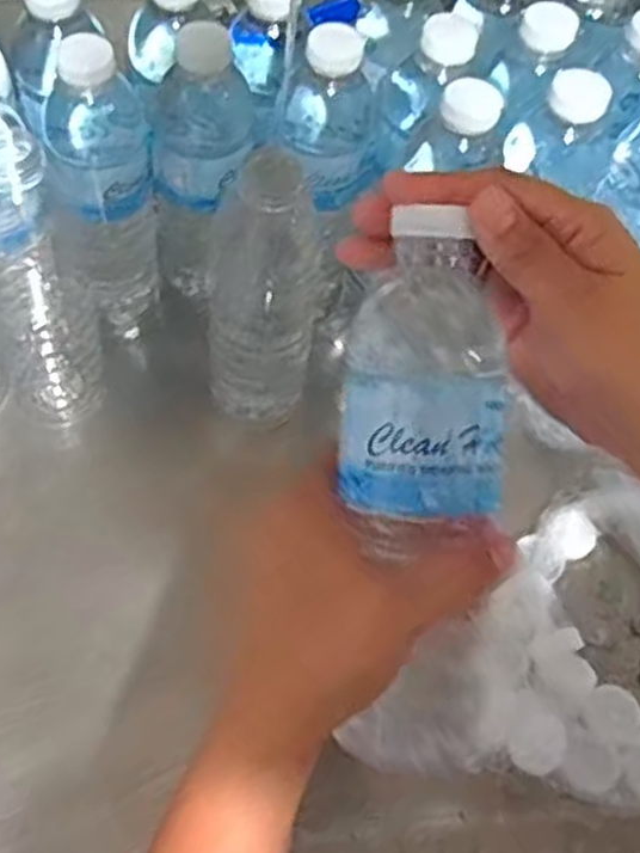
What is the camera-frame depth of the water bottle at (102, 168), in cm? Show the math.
Edge pixels: (90, 32), (115, 335)
Real size across the view ~ 19.1 cm
Apparent size = sqrt((115 - 90)**2 + (335 - 32)**2) = 304 px
Focal length ~ 900 px
Distance = focal length * real size / apparent size = 900 * 19.1 / 304 = 56.5 cm
